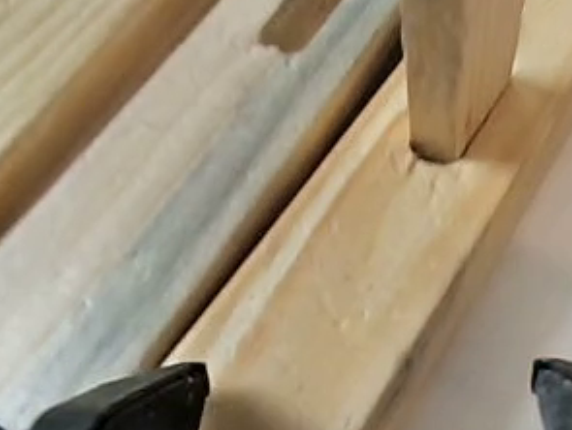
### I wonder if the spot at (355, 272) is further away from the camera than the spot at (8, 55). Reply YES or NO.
NO

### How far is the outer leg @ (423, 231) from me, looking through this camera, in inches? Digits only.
4.4

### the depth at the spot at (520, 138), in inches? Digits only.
4.7

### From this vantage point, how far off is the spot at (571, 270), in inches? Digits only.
4.9

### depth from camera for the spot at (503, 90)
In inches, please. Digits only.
4.9

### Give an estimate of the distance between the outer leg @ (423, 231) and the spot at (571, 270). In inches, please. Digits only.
1.6

